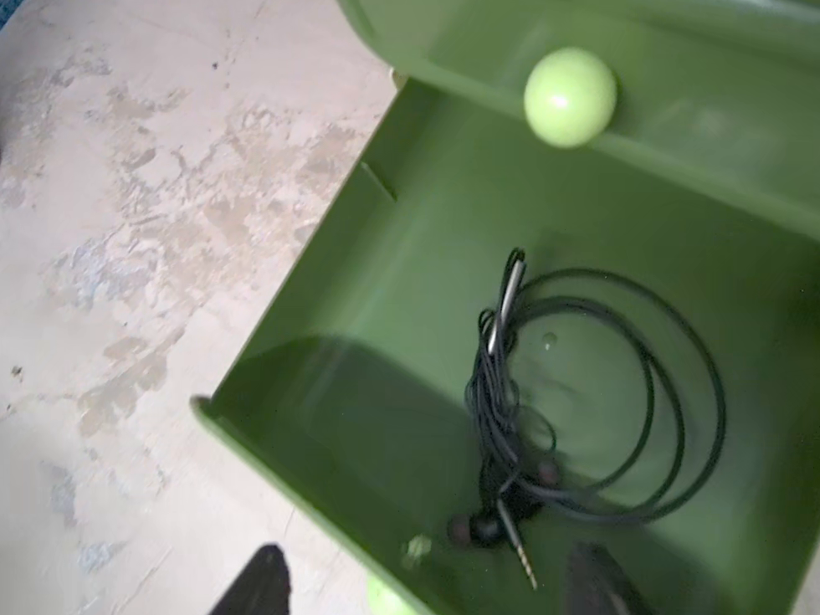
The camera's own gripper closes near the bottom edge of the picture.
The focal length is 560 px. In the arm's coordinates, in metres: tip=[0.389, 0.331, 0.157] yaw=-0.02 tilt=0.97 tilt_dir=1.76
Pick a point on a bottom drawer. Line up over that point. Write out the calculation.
Bottom drawer: pixel (335, 403)
Spot straight below the gripper: (532, 578)
Gap right in the image ≈ -0.085 m
Gap up in the image ≈ 0.065 m
Image right, in the arm's axes = (cos(yaw), sin(yaw)) = (cos(-0.02), sin(-0.02)) = (1.000, -0.020)
Image up, in the arm's axes = (-sin(yaw), cos(yaw)) = (0.020, 1.000)
Move = gap right * image right + gap up * image up = -0.085 * (1.000, -0.020) + 0.065 * (0.020, 1.000) = (-0.084, 0.067) m
Goal = tip + move = (0.389, 0.331) + (-0.084, 0.067) = (0.305, 0.398) m
Length of the move = sqrt((-0.084)^2 + 0.067^2) = 0.107 m
Lined up before the move (within 0.02 m)? 0.107 >= 0.02, so no
